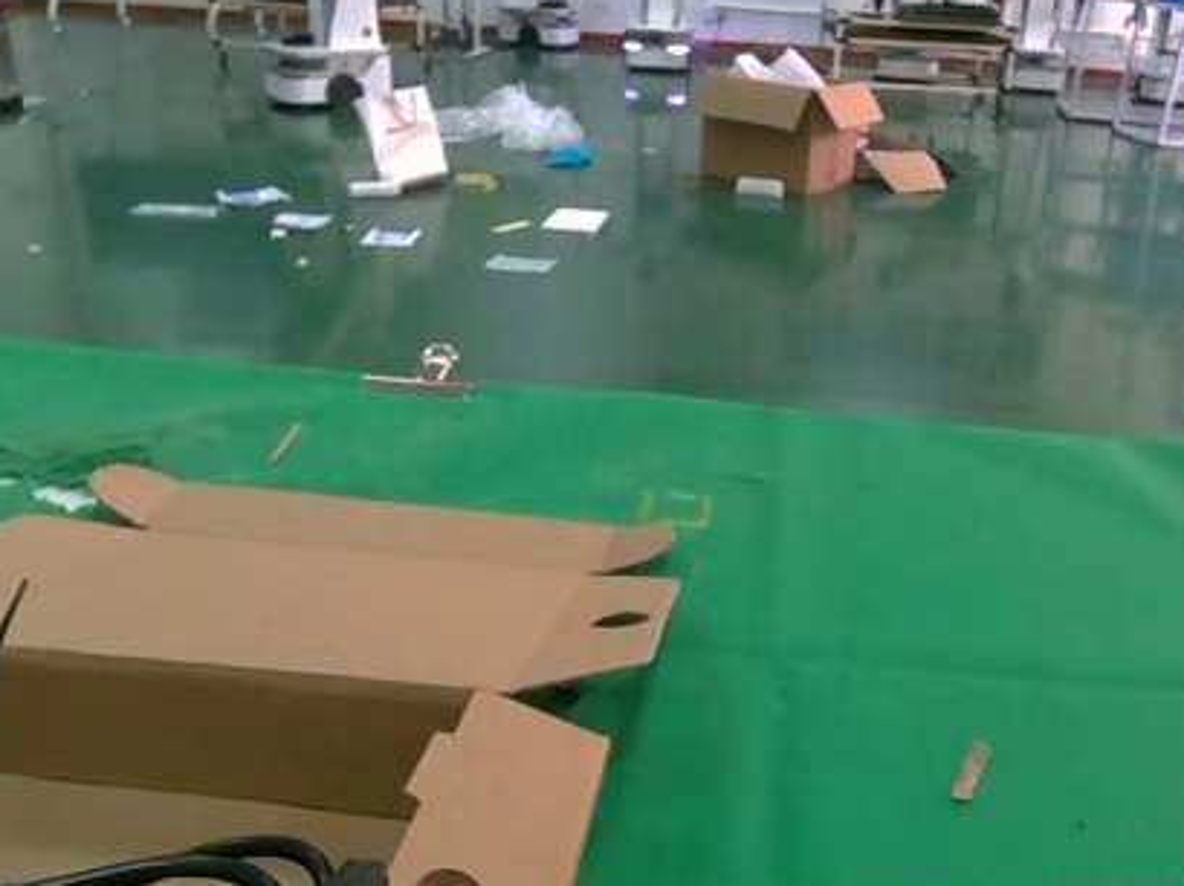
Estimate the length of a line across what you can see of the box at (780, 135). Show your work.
Actual span: about 56.2 cm
Opposite edges: (704, 129), (854, 142)
Span in the image = sqrt((854 - 704)^2 + (142 - 129)^2) = 151 px
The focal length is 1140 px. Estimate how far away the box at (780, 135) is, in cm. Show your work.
Depth = focal length * actual span / span in the image = 1140 * 56.2 / 151 = 424.3 cm
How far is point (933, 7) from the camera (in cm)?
540.7
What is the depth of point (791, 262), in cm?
350.6
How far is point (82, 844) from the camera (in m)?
0.389
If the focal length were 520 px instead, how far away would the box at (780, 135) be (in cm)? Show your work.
Depth = focal length * actual span / span in the image = 520 * 56.2 / 151 = 193.5 cm
